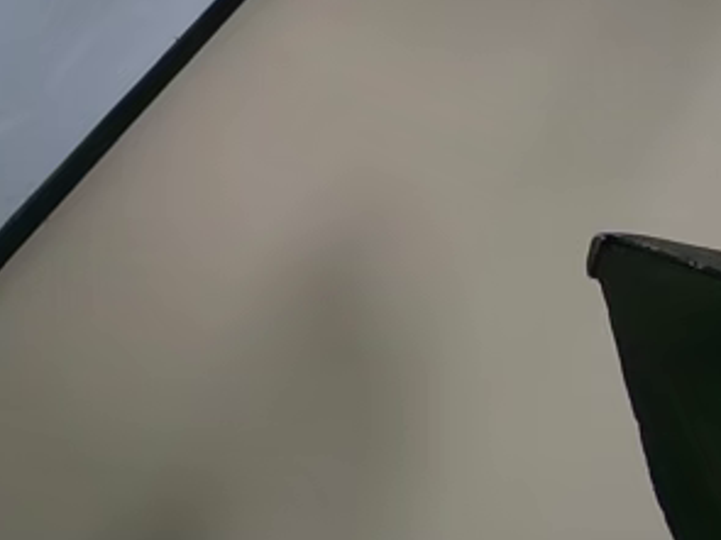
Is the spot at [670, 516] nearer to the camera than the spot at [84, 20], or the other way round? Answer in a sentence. Of the spot at [84, 20] and the spot at [670, 516], the one in front from the camera's view is the spot at [670, 516].
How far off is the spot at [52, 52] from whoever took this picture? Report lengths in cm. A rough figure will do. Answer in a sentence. The camera is separated from the spot at [52, 52] by 15 cm.
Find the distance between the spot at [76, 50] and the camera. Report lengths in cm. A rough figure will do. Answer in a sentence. The z-distance from the camera to the spot at [76, 50] is 16 cm.
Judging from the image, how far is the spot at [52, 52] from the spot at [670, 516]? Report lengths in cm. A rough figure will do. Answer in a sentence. From the spot at [52, 52] to the spot at [670, 516] it is 11 cm.
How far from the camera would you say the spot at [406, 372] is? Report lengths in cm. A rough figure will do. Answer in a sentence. The spot at [406, 372] sits 17 cm from the camera.
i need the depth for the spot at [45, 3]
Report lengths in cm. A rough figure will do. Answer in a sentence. Relative to the camera, the spot at [45, 3] sits at a depth of 15 cm.
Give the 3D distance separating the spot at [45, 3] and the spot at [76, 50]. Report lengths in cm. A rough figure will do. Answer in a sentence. In the real scene, the spot at [45, 3] and the spot at [76, 50] are separated by 1 cm, point to point.
